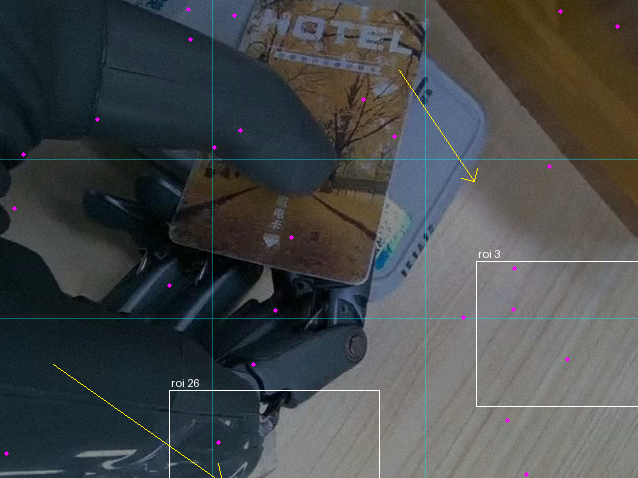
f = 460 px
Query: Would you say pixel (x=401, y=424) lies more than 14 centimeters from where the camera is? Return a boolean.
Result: true
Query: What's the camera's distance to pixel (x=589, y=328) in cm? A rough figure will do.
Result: ~22 centimeters
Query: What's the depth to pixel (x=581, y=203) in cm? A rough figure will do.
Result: ~22 centimeters
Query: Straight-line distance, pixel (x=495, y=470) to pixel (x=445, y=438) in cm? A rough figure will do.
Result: ~3 centimeters
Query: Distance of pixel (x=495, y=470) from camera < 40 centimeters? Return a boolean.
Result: true
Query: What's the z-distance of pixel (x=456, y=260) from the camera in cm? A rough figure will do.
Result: ~20 centimeters
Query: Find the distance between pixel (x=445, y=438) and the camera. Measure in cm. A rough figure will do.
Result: ~20 centimeters
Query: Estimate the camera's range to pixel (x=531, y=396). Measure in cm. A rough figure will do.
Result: ~21 centimeters
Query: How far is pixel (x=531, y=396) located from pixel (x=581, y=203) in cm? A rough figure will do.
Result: ~10 centimeters
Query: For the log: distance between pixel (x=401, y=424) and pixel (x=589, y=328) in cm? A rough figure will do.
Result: ~11 centimeters
